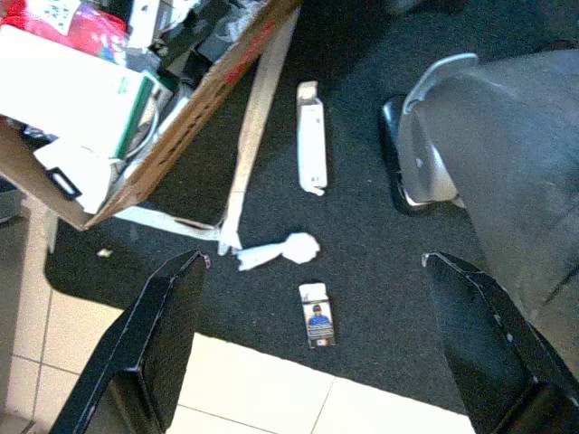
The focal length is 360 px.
Quick check: the white strip wider than 21 millimeters?
(a) No (b) Yes
b
wondering how long the white strip is
(a) 51 millimeters (b) 322 millimeters (c) 174 millimeters (d) 94 millimeters
c
what's the real distance the crumpled white paper to the white strip
(a) 281 millimeters (b) 400 millimeters (c) 198 millimeters
c
